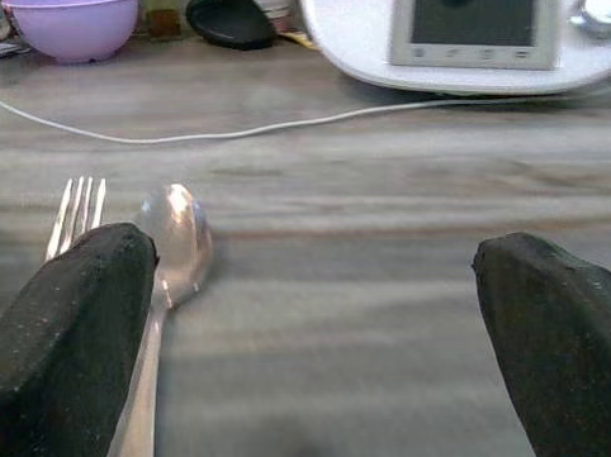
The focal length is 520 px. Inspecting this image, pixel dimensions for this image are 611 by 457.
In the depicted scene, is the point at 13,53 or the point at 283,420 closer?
the point at 283,420

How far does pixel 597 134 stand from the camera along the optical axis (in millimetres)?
366

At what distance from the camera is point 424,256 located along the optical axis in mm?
242

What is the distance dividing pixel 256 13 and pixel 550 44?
32.9cm

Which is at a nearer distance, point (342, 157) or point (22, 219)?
point (22, 219)

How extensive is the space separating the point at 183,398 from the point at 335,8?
35.0cm

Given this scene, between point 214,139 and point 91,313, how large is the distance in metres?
0.308

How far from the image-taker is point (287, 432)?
16.1 centimetres

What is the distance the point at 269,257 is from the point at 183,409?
0.091 meters

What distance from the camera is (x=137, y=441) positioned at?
15.6 centimetres

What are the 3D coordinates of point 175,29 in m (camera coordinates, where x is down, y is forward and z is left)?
(-0.252, 0.646, 0.165)

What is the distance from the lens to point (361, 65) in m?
0.410

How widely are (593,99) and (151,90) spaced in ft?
1.243

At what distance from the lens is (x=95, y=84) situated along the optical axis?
0.490m

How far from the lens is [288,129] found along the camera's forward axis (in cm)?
38.1

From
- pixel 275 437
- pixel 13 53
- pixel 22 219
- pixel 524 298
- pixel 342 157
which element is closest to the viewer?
pixel 524 298

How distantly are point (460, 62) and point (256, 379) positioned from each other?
1.026 ft

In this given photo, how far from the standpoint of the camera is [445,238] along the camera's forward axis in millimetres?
256

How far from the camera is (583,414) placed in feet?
0.234

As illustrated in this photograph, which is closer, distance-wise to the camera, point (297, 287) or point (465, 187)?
point (297, 287)

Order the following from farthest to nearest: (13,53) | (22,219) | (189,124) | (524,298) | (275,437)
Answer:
(13,53) > (189,124) > (22,219) > (275,437) > (524,298)

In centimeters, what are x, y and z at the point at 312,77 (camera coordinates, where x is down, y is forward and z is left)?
(-14.4, 49.3, -0.6)

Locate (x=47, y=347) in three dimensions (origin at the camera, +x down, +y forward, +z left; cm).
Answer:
(1.4, 6.0, 3.1)
